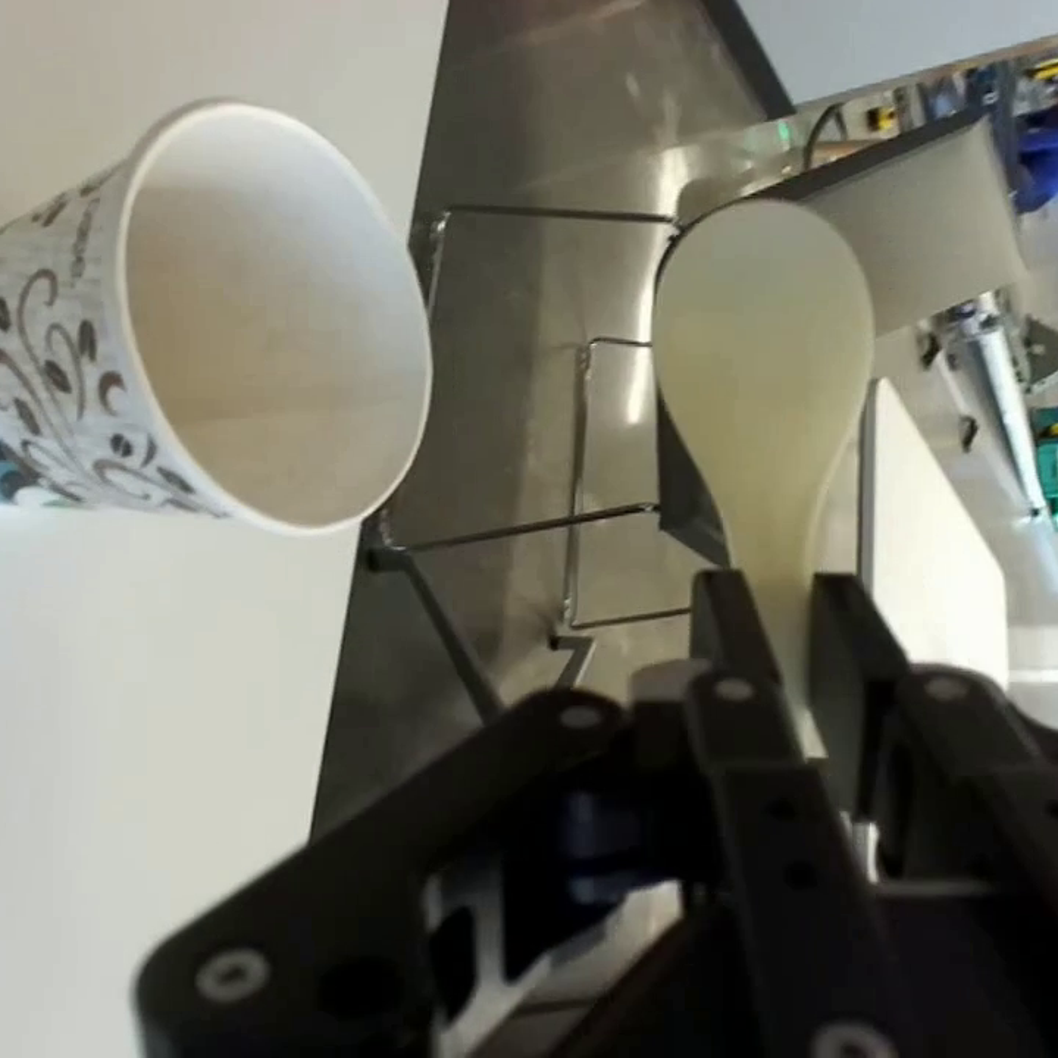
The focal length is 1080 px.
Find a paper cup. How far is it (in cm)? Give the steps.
Pixel: (28, 351)
Opposite edges: (129, 509), (171, 112)
Span in pixels = √((171 - 129)² + (509 - 112)²) = 399 px
True span ≈ 7.9 cm
Depth = focal length · true span / span in pixels = 1080 · 7.9 / 399 = 21.4 cm
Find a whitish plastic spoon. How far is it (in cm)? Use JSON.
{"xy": [760, 340], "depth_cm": 18.4}
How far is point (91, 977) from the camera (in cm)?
30.3
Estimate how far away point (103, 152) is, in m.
0.319
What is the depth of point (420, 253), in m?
1.607
